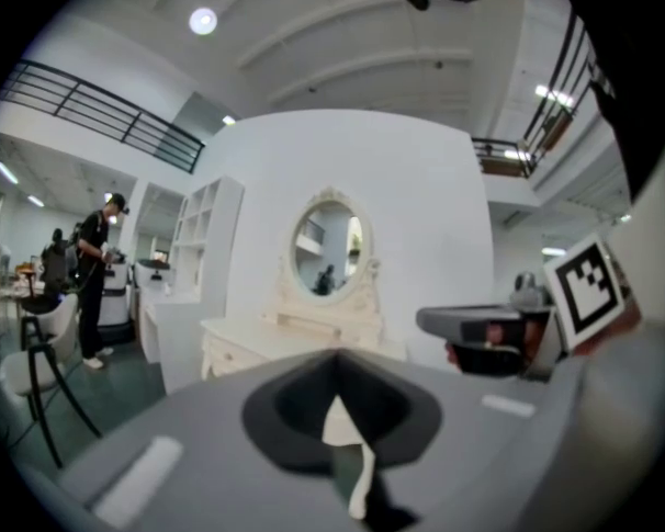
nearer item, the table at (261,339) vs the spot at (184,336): The table at (261,339).
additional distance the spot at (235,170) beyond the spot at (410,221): 79.3 cm.
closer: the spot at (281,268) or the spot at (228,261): The spot at (281,268).
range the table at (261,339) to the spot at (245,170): 168.9 cm.
